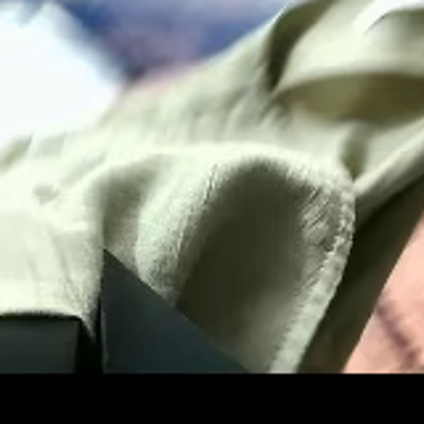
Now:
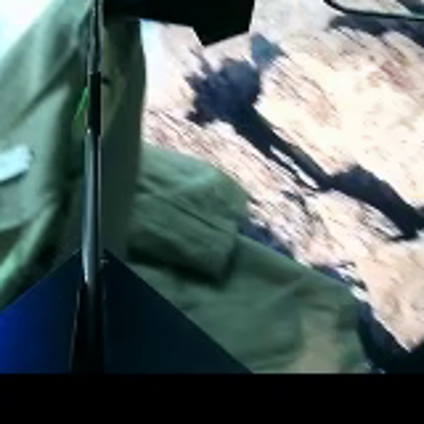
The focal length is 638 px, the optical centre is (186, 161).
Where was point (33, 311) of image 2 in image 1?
on the gripper
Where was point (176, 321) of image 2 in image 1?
on the gripper
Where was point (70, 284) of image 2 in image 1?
on the gripper
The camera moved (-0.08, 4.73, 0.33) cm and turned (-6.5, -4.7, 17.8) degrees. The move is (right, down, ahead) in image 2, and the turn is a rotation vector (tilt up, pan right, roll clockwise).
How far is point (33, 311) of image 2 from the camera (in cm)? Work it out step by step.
Match in image 1: it moves with the camera, so can't triangulate
Depth ≈ 12.1 cm
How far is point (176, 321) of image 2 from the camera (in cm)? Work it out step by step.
Match in image 1: it moves with the camera, so can't triangulate
Depth ≈ 11.8 cm
